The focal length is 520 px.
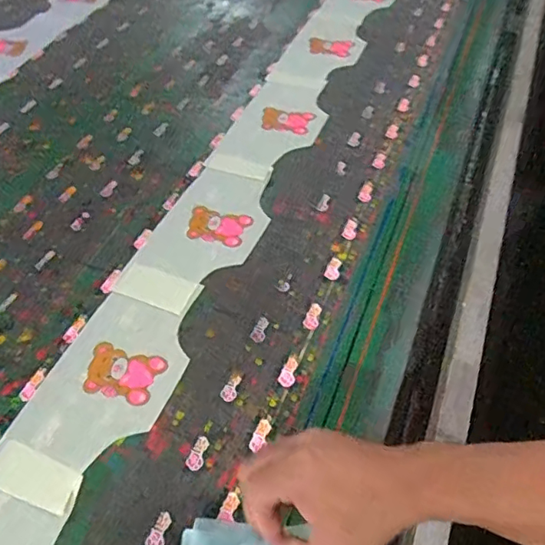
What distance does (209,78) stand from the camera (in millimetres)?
956

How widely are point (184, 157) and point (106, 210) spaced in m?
0.15

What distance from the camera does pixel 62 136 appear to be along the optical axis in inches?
34.09

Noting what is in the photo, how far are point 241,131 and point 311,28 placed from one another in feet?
1.21

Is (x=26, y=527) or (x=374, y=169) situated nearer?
(x=26, y=527)

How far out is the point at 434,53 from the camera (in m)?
0.98

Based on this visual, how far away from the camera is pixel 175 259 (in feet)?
2.21

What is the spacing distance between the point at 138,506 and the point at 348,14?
3.362ft

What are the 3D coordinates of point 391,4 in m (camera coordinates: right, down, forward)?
(0.257, -0.582, 1.132)

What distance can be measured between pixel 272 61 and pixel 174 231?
0.46 metres

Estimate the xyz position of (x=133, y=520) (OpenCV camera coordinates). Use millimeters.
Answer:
(-126, 226, 475)

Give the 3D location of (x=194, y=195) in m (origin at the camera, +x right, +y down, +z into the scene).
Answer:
(-0.112, -0.111, 0.751)

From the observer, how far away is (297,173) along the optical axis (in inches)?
30.08

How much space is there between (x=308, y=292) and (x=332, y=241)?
9.1cm

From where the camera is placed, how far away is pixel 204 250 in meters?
0.69

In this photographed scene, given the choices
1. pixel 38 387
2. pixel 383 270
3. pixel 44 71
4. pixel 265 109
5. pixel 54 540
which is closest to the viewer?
pixel 54 540

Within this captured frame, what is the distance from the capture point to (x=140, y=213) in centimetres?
72.9

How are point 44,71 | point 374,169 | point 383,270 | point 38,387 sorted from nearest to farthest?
point 38,387 → point 383,270 → point 374,169 → point 44,71

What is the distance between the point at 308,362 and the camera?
1.868 feet

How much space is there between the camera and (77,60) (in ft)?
3.37

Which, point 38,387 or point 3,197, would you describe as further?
point 3,197

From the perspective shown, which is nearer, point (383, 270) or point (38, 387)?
point (38, 387)

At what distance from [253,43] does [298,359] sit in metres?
0.73
